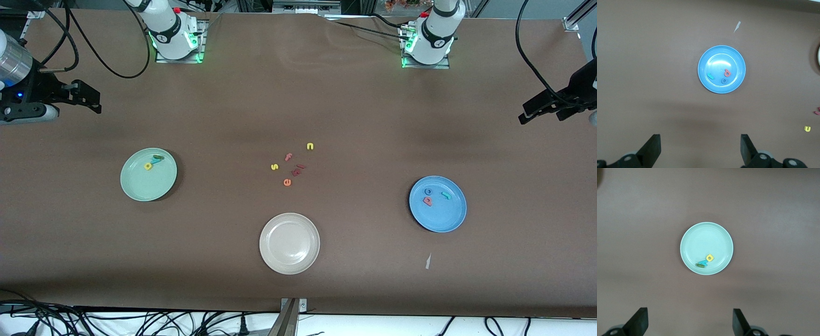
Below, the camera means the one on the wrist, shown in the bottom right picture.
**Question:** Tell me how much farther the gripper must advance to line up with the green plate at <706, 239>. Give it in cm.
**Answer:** 40.2 cm.

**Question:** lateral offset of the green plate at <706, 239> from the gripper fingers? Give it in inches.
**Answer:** Roughly 1.4 in to the right for the green plate at <706, 239>.

